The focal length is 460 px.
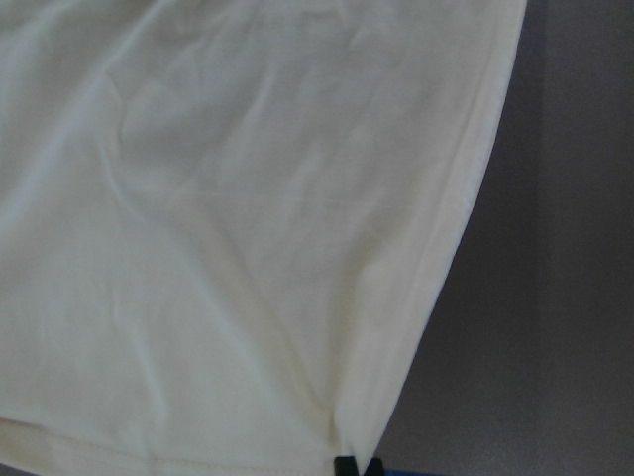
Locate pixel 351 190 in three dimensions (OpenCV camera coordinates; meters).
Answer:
(0.013, -0.019, 0.186)

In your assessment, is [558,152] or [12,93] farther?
[12,93]

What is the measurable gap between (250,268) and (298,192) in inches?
1.52

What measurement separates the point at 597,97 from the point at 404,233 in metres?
0.089

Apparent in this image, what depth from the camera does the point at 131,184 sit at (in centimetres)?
19.7

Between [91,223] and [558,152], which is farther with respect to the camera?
[91,223]

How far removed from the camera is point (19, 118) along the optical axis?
0.661 ft

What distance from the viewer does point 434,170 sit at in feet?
0.594

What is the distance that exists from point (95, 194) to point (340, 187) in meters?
0.107

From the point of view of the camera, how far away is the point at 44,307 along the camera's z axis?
0.692ft

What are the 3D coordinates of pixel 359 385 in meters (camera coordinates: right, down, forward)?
(0.016, 0.059, 0.182)

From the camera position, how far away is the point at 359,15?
0.178m

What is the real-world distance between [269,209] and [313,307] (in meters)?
0.046

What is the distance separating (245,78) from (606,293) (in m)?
0.168

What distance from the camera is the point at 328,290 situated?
193mm

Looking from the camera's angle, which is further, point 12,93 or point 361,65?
point 12,93

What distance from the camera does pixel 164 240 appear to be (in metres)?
0.199

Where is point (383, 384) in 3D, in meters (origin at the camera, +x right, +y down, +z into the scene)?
(0.025, 0.056, 0.172)

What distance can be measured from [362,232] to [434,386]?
7.2cm

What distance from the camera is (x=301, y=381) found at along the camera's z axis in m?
0.198

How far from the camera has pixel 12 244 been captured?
20.9 centimetres
